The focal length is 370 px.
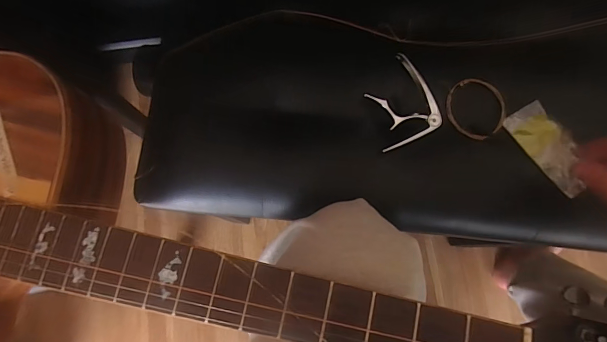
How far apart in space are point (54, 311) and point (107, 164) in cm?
68.5

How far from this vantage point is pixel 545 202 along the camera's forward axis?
0.374 m

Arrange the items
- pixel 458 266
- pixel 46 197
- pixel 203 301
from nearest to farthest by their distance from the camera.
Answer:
pixel 203 301
pixel 46 197
pixel 458 266

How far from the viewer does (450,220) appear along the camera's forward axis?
40.7cm

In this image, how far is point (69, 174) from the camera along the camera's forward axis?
306 mm

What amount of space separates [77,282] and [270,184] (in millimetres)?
188

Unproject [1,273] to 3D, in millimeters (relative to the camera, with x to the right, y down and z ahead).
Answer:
(-223, 75, 274)

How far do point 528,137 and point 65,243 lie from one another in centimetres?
44.2

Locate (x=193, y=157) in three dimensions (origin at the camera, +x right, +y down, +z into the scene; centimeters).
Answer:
(-11.3, -1.4, 37.9)

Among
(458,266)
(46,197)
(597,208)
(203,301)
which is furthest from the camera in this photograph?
(458,266)

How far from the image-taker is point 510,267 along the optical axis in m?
0.815

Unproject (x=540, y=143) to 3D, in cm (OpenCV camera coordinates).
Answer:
(24.6, -2.9, 38.5)

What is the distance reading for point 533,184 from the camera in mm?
379

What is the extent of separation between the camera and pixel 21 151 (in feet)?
0.992

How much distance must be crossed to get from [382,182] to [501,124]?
13.7 cm

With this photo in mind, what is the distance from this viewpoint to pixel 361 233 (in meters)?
0.297

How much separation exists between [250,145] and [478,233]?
0.262 m

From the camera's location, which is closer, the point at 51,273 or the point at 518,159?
the point at 51,273

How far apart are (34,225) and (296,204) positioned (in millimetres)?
227

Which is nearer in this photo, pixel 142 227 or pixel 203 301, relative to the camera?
pixel 203 301

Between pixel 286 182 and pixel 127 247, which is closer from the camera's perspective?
pixel 127 247

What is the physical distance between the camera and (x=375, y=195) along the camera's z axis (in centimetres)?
41.4

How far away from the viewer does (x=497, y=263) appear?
2.747 feet
